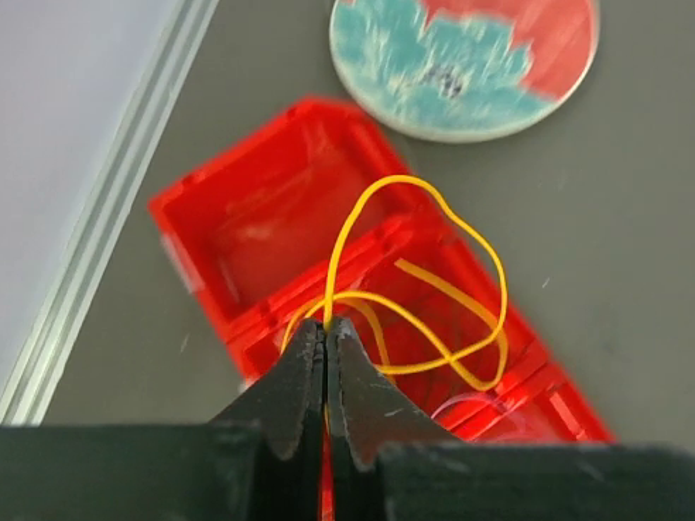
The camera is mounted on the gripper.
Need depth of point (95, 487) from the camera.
31mm
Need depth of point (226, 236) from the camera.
456mm
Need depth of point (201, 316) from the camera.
443mm
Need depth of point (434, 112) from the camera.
457mm
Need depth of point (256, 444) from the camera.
39mm
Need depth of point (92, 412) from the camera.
428mm
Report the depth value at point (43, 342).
469mm
